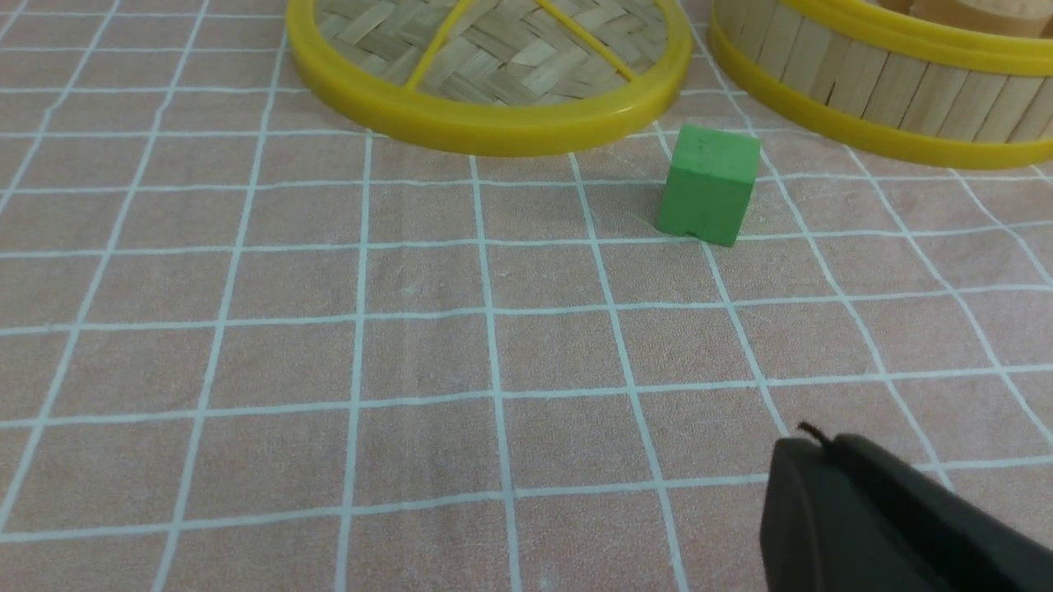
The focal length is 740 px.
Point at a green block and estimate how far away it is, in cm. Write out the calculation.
Pixel: (708, 194)
Edge pixels: (696, 238), (723, 131)
Apparent span = √((723 − 696)² + (238 − 131)²) = 110 px
Real span ≈ 4.7 cm
Distance = focal length × real span ÷ apparent span = 740 × 4.7 ÷ 110 = 31.6 cm
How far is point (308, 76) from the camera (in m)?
0.370
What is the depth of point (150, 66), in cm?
38.2
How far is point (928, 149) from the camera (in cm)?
37.4
